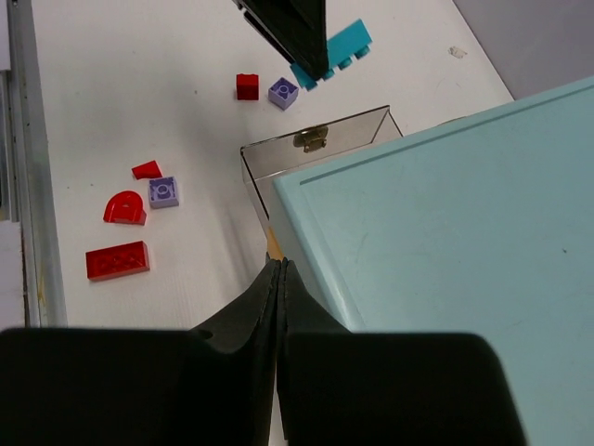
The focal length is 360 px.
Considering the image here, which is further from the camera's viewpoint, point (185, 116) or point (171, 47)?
point (171, 47)

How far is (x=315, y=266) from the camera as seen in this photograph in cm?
21.4

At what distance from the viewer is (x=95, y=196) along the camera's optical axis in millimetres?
461

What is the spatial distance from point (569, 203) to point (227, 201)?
361mm

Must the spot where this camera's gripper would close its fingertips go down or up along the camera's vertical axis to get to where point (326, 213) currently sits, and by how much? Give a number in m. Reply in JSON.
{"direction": "up", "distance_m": 0.026}

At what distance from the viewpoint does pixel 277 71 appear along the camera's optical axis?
1.840 feet

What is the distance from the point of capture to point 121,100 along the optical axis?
51.5 centimetres

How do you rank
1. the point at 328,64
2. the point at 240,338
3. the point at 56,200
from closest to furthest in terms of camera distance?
1. the point at 240,338
2. the point at 328,64
3. the point at 56,200

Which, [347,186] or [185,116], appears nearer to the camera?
[347,186]

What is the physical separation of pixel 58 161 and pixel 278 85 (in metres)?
0.317

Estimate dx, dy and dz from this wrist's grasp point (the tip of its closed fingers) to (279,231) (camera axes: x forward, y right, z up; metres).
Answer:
(0.118, -0.006, 0.014)

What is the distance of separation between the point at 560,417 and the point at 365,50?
10.76 inches

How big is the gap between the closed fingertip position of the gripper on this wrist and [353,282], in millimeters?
78

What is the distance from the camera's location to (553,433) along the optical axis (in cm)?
19.6

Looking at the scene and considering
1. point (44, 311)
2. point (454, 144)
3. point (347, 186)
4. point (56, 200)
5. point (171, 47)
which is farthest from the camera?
point (171, 47)

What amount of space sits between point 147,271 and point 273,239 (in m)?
0.212

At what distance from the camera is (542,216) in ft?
0.802

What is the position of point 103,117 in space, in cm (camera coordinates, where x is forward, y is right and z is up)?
(50.3, -27.0, 15.5)

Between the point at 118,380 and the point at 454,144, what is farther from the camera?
the point at 454,144

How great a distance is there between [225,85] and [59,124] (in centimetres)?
23.6

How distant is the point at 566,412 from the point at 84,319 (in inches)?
17.44

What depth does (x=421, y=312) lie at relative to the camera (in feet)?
0.699

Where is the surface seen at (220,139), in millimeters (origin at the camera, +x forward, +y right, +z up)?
(508, -107, 124)

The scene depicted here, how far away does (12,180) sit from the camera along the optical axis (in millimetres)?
461

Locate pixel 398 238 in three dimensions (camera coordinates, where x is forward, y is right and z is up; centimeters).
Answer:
(22.8, 6.4, -0.6)

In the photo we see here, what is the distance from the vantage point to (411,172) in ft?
0.808

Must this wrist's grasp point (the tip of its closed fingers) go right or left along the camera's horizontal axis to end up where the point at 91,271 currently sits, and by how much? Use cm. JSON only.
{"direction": "left", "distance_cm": 22.7}
